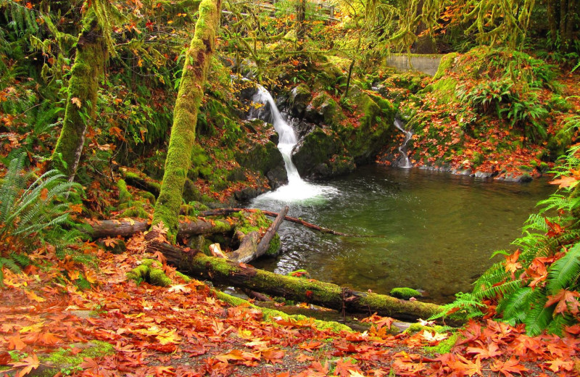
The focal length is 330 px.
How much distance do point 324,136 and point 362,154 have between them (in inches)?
109

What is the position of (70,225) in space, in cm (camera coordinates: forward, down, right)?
(424, 47, -280)

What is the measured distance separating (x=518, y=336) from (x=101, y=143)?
6588mm

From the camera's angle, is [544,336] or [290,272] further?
[290,272]

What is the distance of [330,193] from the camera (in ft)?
40.1

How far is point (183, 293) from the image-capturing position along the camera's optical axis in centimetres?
353

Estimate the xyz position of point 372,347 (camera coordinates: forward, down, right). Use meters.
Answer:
(2.37, 1.13, 0.59)

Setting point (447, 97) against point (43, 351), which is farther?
point (447, 97)

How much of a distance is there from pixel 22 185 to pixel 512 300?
15.6ft

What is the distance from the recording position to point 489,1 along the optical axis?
581 cm

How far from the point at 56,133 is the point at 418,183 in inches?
472

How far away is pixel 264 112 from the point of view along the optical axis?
15.4 meters

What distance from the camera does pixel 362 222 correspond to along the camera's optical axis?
9211 millimetres

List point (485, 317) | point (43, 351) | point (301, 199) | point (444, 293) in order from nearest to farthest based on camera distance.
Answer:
point (43, 351)
point (485, 317)
point (444, 293)
point (301, 199)

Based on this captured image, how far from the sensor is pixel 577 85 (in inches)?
635

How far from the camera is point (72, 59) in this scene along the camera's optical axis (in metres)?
6.76

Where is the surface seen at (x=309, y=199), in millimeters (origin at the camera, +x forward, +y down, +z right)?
(11367, 384, 657)

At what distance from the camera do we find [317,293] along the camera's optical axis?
372 cm

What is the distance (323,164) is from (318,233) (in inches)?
268

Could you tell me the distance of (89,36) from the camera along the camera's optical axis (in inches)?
177

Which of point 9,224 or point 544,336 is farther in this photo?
point 9,224

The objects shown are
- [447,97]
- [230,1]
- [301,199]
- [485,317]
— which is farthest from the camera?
[447,97]

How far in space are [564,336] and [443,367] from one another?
930 millimetres
